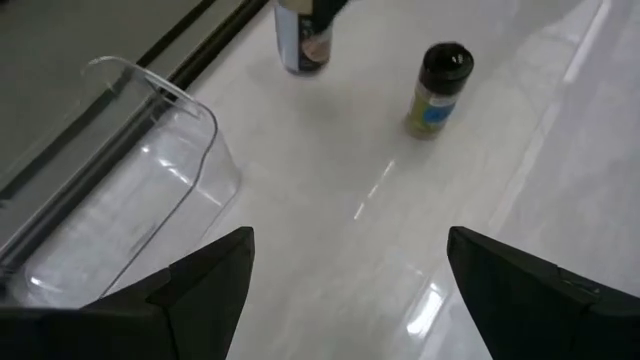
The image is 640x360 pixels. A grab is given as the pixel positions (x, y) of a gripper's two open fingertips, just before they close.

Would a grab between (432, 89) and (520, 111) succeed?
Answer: No

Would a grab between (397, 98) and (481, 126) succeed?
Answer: No

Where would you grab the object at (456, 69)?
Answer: [[407, 73], [474, 93]]

